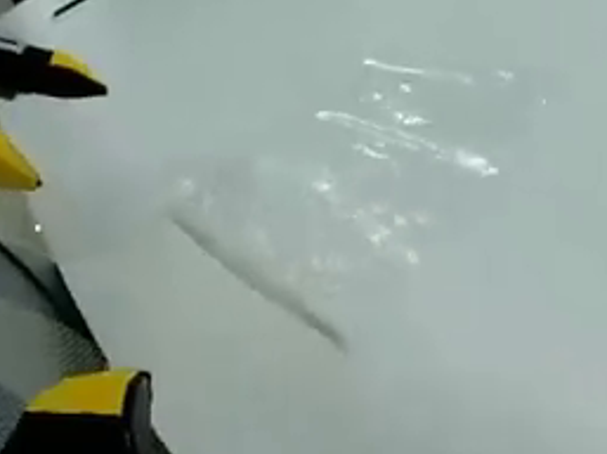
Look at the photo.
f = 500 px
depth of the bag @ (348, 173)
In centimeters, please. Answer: 32.2 centimeters
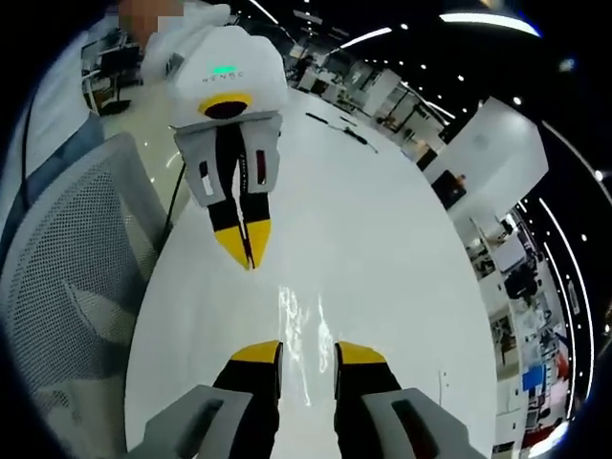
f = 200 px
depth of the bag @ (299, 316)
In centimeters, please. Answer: 27.7 centimeters
